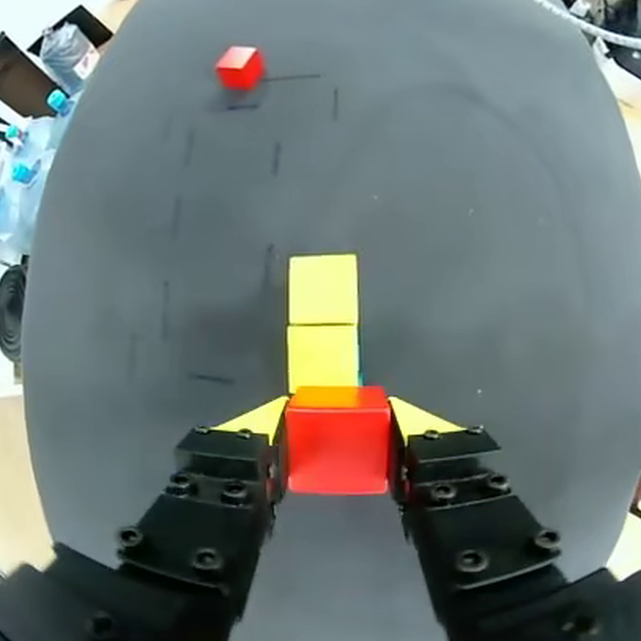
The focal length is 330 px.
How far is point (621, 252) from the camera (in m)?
0.228
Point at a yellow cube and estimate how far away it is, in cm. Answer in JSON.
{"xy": [323, 281], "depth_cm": 14.7}
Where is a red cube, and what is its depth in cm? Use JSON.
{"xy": [238, 68], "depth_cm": 24.2}
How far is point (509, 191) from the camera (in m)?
0.243
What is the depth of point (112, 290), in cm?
24.4
